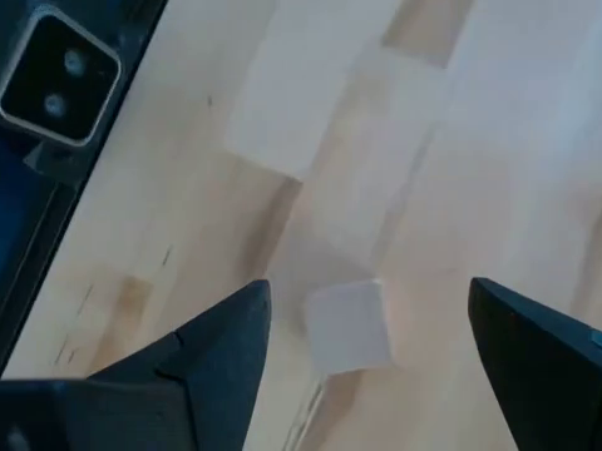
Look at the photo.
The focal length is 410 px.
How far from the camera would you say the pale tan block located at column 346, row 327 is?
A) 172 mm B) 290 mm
A) 172 mm
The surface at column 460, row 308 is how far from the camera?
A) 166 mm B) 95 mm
A) 166 mm
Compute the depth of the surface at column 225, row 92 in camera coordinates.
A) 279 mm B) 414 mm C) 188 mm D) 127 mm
C) 188 mm
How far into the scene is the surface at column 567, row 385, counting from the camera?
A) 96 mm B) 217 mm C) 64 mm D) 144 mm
C) 64 mm
